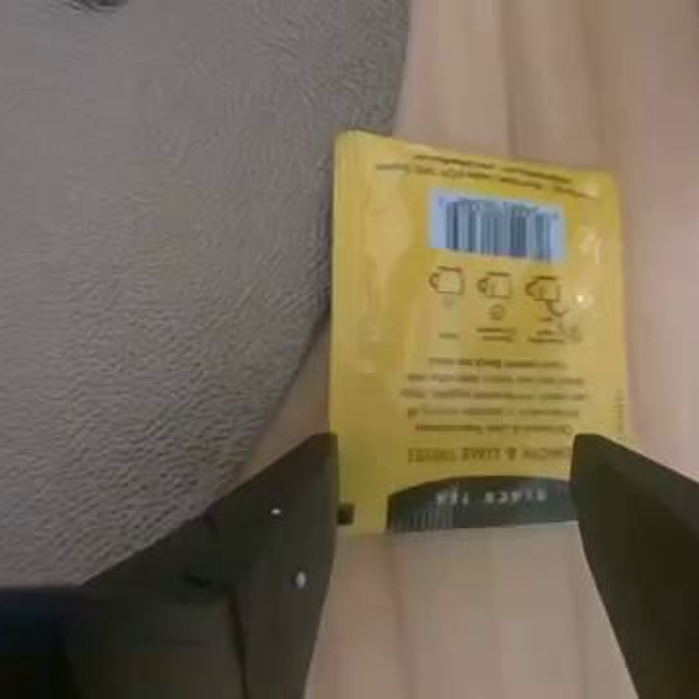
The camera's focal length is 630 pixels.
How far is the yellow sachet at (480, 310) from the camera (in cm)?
12.3
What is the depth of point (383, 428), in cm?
11.5
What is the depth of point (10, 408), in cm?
10.1
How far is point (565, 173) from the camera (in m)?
0.13
